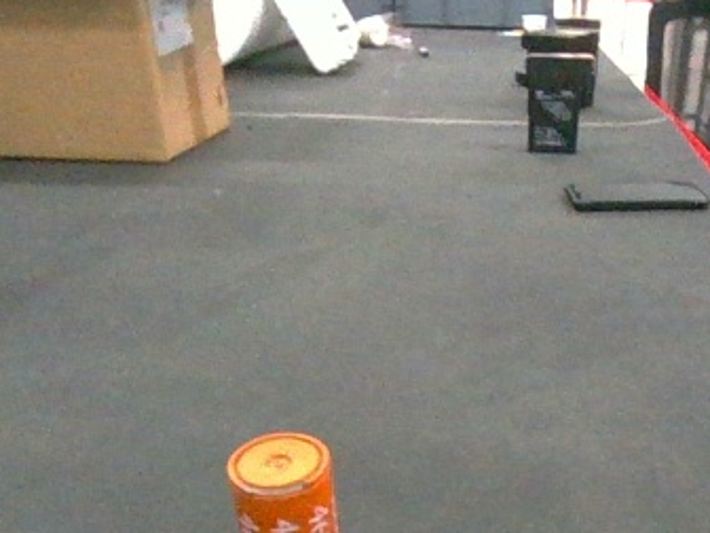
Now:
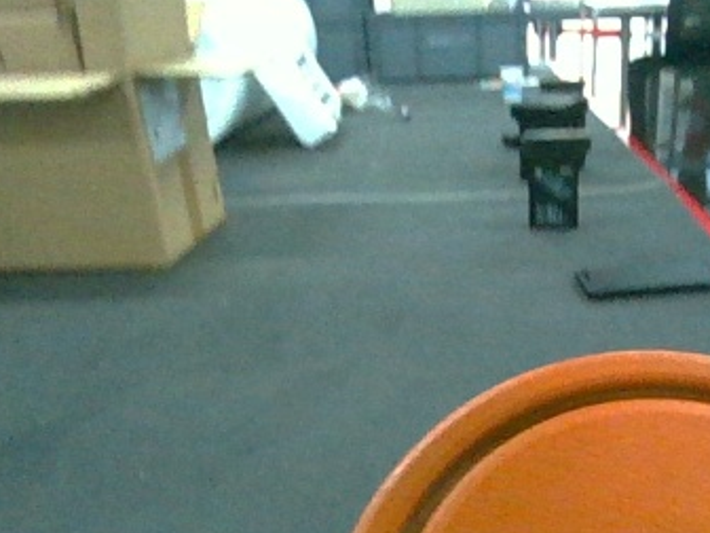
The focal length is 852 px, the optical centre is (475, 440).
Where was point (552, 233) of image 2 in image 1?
[549, 156]
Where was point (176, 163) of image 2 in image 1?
[180, 60]
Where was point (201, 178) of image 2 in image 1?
[206, 79]
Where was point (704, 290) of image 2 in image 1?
[691, 209]
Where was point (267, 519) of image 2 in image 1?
[227, 362]
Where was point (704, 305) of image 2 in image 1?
[689, 222]
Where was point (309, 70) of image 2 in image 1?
[329, 0]
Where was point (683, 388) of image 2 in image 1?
moved
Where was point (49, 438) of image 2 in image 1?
[28, 289]
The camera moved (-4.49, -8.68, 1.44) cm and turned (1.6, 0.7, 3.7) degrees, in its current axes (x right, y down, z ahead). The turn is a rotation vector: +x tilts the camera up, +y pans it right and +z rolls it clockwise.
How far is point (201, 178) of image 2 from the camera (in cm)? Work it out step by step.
In image 1: (206, 79)
Lens distortion: small
With the camera's turn undone = (206, 79) rotated by (-1.6, -0.7, -3.7) degrees = (176, 124)
Shift in y = 124 - 178 = -54 px
Pixels from centre = 124 - 440 = -316 px
Depth = (focal length * move down - pixels from centre * move ahead) / shift = (852 * (-8.68) - (-316) * 1.44) / (-54) = (-7395.36 - (-455.04)) / (-54) = -6940.32 / (-54) = 128.5 cm
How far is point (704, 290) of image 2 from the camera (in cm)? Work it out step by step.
In image 1: (691, 209)
Lens distortion: small
With the camera's turn undone = (691, 209) rotated by (-1.6, -0.7, -3.7) degrees = (664, 222)
Shift in y = 222 - 290 = -68 px
Pixels from centre = 222 - 440 = -218 px
Depth = (focal length * move down - pixels from centre * move ahead) / shift = (852 * (-8.68) - (-218) * 1.44) / (-68) = (-7395.36 - (-313.92)) / (-68) = -7081.44 / (-68) = 104.1 cm
